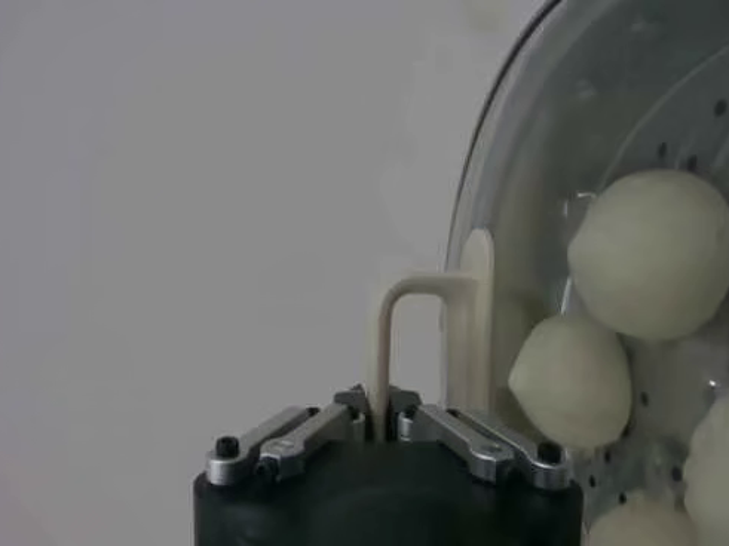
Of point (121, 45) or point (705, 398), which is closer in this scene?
point (705, 398)

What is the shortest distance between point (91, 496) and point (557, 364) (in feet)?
1.493

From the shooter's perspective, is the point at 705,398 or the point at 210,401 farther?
the point at 210,401

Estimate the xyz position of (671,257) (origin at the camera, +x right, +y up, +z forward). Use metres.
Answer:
(0.122, 0.006, 0.196)

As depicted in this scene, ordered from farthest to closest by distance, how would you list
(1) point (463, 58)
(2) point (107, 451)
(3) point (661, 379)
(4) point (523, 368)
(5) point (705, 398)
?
(1) point (463, 58)
(2) point (107, 451)
(4) point (523, 368)
(3) point (661, 379)
(5) point (705, 398)

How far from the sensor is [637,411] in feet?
0.825

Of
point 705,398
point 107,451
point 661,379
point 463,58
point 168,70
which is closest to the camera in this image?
point 705,398

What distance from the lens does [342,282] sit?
51.2 cm

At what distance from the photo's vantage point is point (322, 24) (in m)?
0.533

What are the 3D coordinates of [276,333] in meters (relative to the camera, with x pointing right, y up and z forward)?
(-0.090, -0.062, 0.500)

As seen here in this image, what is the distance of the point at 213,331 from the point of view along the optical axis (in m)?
0.492

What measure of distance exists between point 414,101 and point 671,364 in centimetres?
39.2

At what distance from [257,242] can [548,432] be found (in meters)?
0.338

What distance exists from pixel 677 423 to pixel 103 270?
1.598 ft

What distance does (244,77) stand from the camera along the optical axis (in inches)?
20.37

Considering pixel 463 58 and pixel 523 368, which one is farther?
pixel 463 58

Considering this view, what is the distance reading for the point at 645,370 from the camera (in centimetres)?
24.9

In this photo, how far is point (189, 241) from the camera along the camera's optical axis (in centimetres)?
49.7

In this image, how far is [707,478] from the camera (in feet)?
0.501

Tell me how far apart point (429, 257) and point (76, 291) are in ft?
1.185

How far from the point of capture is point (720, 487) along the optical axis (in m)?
0.146

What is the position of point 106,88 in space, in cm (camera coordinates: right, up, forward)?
(-26.6, 19.0, 49.7)

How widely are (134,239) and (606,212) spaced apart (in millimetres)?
436
